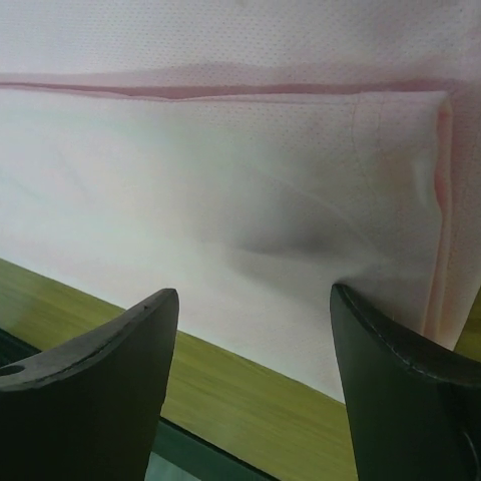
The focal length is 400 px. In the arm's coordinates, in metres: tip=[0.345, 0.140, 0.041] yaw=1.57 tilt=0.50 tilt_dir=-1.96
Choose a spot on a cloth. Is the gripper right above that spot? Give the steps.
Cloth: pixel (195, 180)
Going straight down, the gripper lands at: (268, 274)
Error right in the picture ≈ -0.028 m
Error up in the picture ≈ 0.037 m
Picture right, in the arm's axes = (cos(yaw), sin(yaw)) = (cos(1.57), sin(1.57)) = (0.001, 1.000)
Picture up, in the arm's axes = (-sin(yaw), cos(yaw)) = (-1.000, 0.001)
Move = error right · picture right + error up · picture up = -0.028 · (0.001, 1.000) + 0.037 · (-1.000, 0.001) = (-0.037, -0.028) m
Goal = tip + move = (0.345, 0.140) + (-0.037, -0.028) = (0.308, 0.112) m
Distance to move = √((-0.037)² + (-0.028)²) = 0.046 m
Lined up (within 0.02 m)? 0.046 ≥ 0.02, so no
